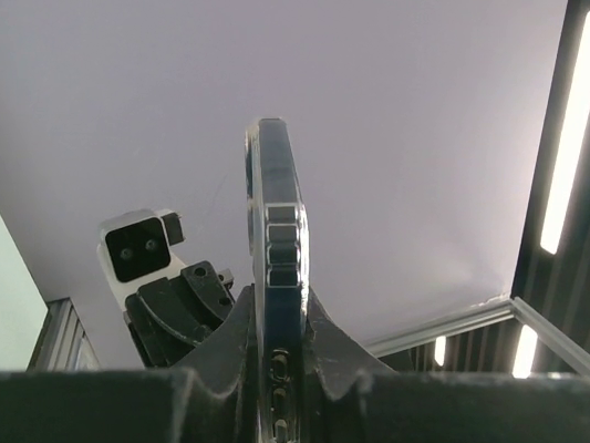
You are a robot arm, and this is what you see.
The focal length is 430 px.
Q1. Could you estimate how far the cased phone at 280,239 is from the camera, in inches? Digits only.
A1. 3.7

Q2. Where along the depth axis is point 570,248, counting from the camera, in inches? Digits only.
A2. 89.4

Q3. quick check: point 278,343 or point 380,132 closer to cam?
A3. point 278,343

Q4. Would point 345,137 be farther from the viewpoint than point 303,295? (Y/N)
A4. Y

